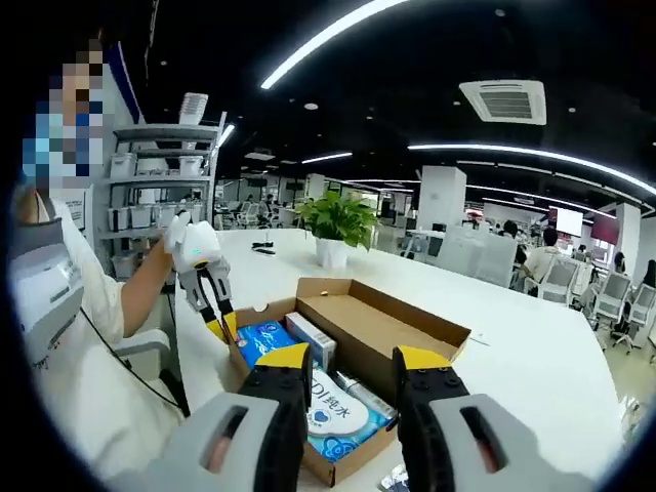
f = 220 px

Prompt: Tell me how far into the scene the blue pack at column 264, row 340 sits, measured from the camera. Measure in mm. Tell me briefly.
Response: Estimated at 299 millimetres.

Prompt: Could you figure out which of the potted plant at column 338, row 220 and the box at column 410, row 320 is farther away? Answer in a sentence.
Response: The potted plant sits farther back.

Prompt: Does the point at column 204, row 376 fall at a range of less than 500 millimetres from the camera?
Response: Yes.

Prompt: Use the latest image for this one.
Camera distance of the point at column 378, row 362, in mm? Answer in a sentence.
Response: Its depth is about 259 millimetres.

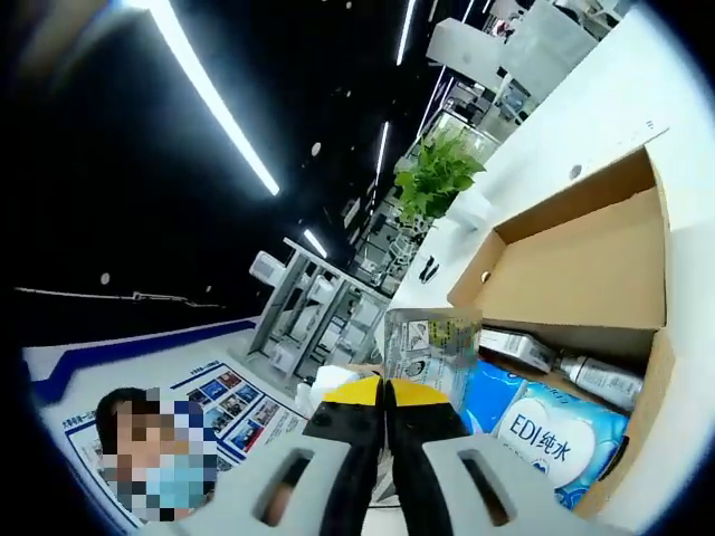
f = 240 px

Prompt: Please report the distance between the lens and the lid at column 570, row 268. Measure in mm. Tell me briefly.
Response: Close to 173 millimetres.

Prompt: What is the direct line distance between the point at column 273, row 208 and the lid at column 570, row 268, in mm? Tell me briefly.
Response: Roughly 3387 millimetres.

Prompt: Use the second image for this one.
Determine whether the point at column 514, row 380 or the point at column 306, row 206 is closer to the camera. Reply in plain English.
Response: The point at column 514, row 380, by the look of it.

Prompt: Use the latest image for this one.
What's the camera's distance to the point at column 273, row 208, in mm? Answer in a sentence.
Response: I'd say 2992 millimetres.

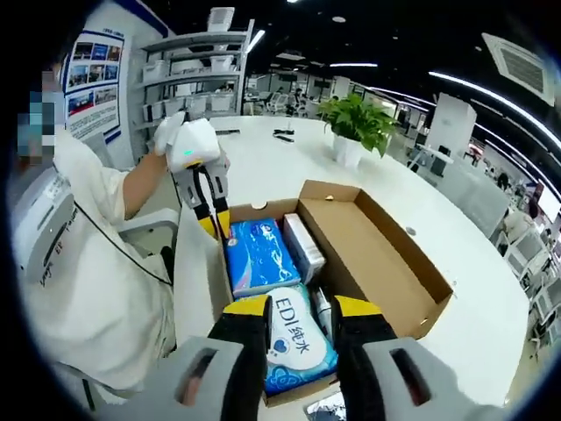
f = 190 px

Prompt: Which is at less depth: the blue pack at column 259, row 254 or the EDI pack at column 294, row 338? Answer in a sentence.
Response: The EDI pack is nearer.

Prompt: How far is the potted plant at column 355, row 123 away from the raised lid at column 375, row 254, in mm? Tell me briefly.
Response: Just about 568 millimetres.

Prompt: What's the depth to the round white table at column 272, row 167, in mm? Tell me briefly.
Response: Roughly 650 millimetres.

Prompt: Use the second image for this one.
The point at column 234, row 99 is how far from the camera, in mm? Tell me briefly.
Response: Maybe 1340 millimetres.

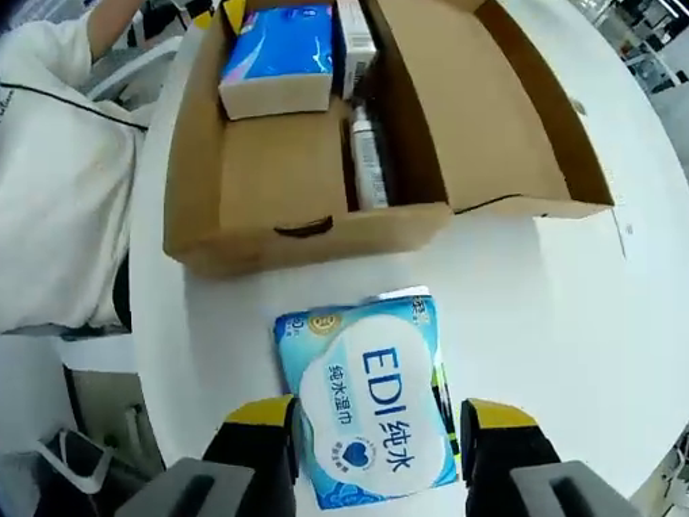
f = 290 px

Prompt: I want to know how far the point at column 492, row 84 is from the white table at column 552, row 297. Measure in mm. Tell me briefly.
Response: Around 210 millimetres, point to point.

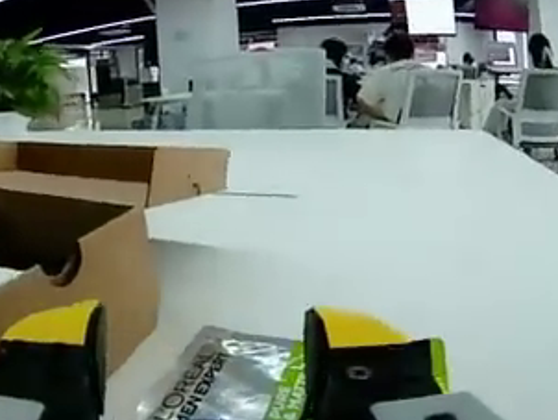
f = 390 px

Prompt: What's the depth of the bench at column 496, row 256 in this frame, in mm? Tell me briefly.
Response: Close to 337 millimetres.

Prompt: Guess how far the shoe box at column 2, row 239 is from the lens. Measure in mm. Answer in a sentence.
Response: The shoe box at column 2, row 239 sits about 268 millimetres away.

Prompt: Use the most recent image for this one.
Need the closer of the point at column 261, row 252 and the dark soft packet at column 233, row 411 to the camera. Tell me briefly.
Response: The dark soft packet at column 233, row 411.

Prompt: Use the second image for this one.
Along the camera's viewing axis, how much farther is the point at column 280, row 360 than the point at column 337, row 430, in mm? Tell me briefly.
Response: Roughly 2186 millimetres farther from the camera.

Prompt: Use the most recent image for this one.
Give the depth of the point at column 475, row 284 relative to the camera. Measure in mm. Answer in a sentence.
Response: It's 297 millimetres away.

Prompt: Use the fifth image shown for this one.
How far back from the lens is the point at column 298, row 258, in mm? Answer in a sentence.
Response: The camera is 365 millimetres from the point at column 298, row 258.

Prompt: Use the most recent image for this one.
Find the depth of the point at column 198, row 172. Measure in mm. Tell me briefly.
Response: 295 millimetres or so.

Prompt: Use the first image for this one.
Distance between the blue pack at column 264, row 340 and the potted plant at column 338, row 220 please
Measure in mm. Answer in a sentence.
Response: I'd say 627 millimetres.

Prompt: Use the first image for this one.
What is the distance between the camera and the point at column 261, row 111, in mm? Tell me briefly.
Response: Roughly 2984 millimetres.

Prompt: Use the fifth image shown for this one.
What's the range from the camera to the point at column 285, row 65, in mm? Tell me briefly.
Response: Roughly 1164 millimetres from the viewpoint.

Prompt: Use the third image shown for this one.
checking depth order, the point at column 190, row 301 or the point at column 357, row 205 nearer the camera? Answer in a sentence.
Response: Pretty sure it's the point at column 190, row 301.

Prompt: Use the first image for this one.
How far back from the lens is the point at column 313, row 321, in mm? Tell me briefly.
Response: Roughly 363 millimetres.

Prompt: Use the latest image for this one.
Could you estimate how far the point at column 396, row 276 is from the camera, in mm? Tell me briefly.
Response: 323 millimetres or so.

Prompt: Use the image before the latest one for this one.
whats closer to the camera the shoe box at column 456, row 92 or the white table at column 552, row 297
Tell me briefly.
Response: The shoe box, it seems.

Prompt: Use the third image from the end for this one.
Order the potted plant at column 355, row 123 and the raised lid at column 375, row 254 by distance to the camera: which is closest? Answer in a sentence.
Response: The closer one is the raised lid.

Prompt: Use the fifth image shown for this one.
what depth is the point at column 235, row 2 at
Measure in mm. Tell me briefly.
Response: Somewhere near 5295 millimetres.

